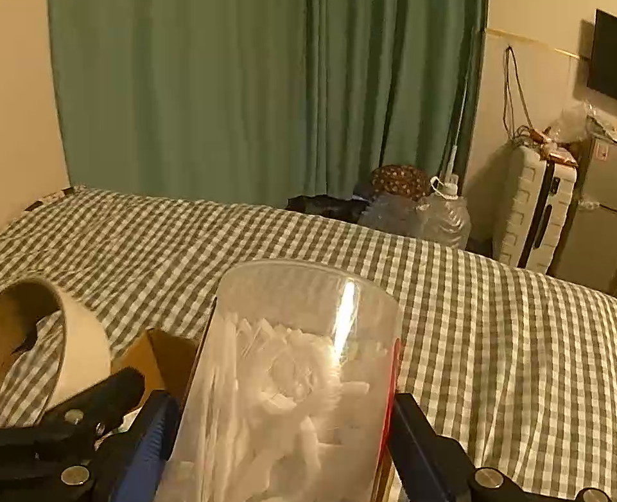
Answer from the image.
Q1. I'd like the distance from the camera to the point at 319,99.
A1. around 2.12 m

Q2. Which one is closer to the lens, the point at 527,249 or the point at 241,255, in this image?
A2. the point at 241,255

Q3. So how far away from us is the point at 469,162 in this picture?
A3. around 2.01 m

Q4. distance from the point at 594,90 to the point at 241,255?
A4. around 2.05 m

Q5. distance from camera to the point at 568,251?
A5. around 1.58 m

